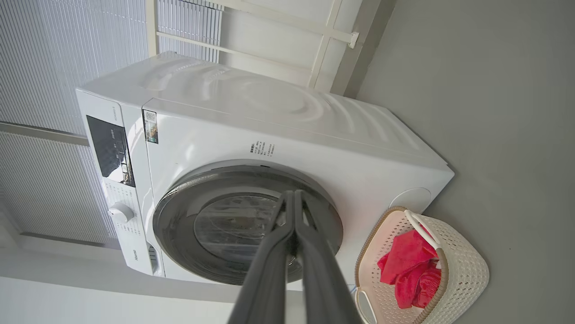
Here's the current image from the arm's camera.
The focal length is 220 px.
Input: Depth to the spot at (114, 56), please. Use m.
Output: Looks like 1.109 metres.
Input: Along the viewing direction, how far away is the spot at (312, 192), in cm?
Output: Looks like 44.9 centimetres.
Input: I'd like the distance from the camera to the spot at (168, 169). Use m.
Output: It's about 0.462 metres away.
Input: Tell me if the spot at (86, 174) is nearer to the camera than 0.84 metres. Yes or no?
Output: no
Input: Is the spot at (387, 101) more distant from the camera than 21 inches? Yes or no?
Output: yes
